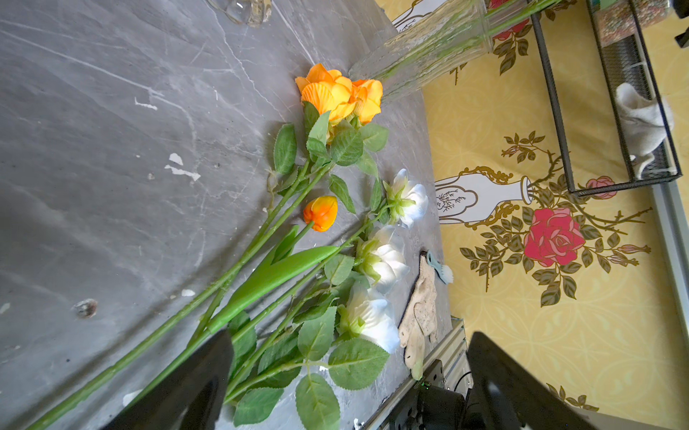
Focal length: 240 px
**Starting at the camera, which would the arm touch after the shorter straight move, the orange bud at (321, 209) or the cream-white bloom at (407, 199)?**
the orange bud

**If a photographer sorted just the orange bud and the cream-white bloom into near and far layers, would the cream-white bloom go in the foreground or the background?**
the background

